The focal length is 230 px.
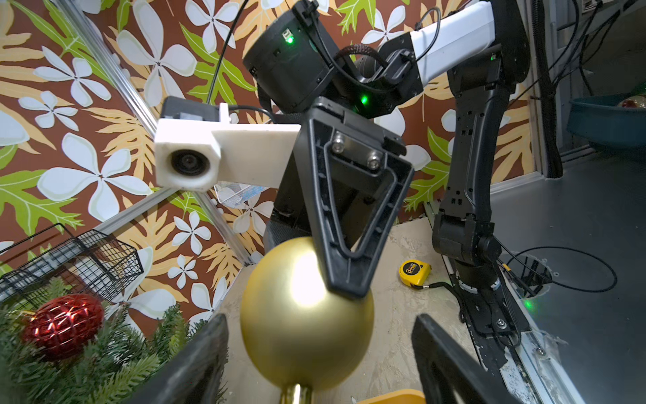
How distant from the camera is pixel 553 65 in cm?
46.0

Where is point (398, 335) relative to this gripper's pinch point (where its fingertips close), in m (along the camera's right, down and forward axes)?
(0.141, 0.183, 0.320)

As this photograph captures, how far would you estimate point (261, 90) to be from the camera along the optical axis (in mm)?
207

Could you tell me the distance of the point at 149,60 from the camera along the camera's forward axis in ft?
2.219

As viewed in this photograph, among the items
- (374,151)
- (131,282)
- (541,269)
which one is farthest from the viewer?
(131,282)

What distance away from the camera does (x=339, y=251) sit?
0.286ft

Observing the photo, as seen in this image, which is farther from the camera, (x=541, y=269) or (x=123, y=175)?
(x=123, y=175)

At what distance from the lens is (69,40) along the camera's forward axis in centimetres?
62.3

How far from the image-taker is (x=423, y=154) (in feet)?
2.078

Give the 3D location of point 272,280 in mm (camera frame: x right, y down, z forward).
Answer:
(-18, 28, 84)

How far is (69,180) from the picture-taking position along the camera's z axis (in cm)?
54.5

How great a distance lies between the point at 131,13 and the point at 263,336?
0.911 metres

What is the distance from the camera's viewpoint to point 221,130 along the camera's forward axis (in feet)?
0.423

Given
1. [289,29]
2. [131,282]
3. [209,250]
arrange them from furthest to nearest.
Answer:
[209,250] → [131,282] → [289,29]

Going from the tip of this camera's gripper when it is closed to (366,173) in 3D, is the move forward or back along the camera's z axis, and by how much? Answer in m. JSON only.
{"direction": "forward", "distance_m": 0.025}

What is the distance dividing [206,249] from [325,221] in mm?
866

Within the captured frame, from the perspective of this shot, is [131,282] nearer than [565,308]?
No

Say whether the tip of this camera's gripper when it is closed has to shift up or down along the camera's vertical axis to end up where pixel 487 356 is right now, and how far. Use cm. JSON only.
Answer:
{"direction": "down", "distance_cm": 16.5}

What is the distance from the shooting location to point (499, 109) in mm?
323

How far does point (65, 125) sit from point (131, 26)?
12.31 inches

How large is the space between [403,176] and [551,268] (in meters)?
0.458

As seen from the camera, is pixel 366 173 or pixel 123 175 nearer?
pixel 366 173

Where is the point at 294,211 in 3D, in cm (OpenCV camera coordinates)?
(-2.0, 0.8, 16.4)

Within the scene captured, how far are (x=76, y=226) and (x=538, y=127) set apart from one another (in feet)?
3.639

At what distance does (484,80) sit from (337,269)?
14.54 inches

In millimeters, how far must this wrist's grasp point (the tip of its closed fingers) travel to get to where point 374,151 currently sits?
82

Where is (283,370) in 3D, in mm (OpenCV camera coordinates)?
(-13, 55, 77)
